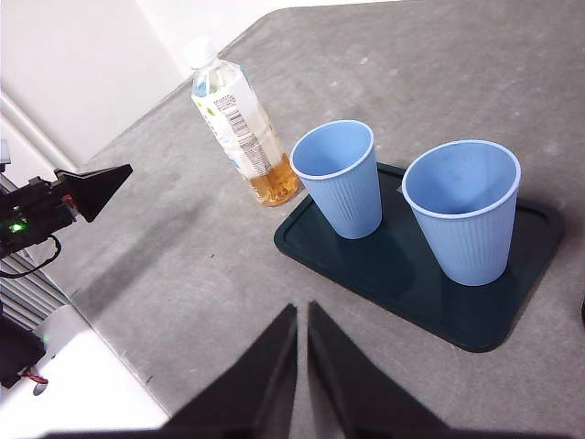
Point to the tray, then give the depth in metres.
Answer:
(384,275), 0.398 metres

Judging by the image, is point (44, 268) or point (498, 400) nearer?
point (498, 400)

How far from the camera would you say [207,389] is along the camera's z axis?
0.078 metres

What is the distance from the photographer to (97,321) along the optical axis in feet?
1.688

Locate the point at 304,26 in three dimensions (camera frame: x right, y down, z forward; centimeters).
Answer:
(2.5, -40.4, 86.4)

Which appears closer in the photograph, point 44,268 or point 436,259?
point 436,259

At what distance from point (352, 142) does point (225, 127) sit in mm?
134

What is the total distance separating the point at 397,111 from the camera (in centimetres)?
56.2

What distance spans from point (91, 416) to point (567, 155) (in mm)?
550

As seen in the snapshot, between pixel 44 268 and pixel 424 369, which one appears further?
pixel 44 268

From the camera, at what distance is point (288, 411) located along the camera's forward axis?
0.342 feet

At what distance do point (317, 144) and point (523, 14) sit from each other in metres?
0.426

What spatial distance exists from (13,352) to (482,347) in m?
0.502

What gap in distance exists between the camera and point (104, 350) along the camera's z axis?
1.570 ft

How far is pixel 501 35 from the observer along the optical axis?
1.916 feet

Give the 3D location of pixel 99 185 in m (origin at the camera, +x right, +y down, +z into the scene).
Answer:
(-0.216, -0.038, 0.467)

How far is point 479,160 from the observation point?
12.97 inches

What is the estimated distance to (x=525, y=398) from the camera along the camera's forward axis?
295 mm
